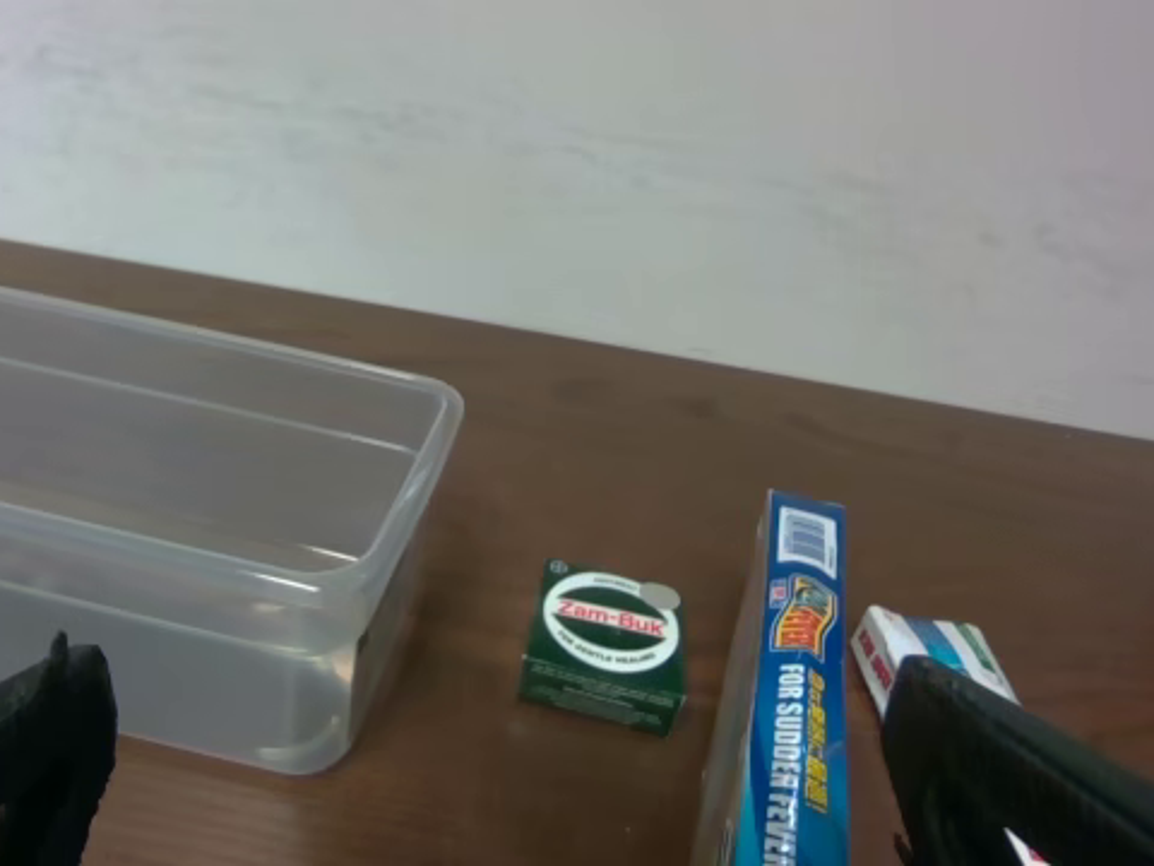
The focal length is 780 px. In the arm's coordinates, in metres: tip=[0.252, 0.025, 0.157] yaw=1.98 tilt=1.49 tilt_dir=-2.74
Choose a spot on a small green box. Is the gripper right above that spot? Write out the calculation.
Small green box: pixel (604, 665)
Going straight down, the gripper lands: below the picture
Offset right in the picture ≈ 0.052 m
Offset up in the picture ≈ 0.150 m
Picture right, in the arm's axes = (cos(yaw), sin(yaw)) = (cos(1.98), sin(1.98)) = (-0.398, 0.917)
Picture up, in the arm's axes = (-sin(yaw), cos(yaw)) = (-0.917, -0.398)
Move = offset right · picture right + offset up · picture up = 0.052 · (-0.398, 0.917) + 0.150 · (-0.917, -0.398) = (-0.158, -0.012) m
New position = tip + move = (0.252, 0.025) + (-0.158, -0.012) = (0.094, 0.013) m
Distance to move = √((-0.158)² + (-0.012)²) = 0.158 m
Lined up (within 0.02 m)? 0.158 ≥ 0.02, so no
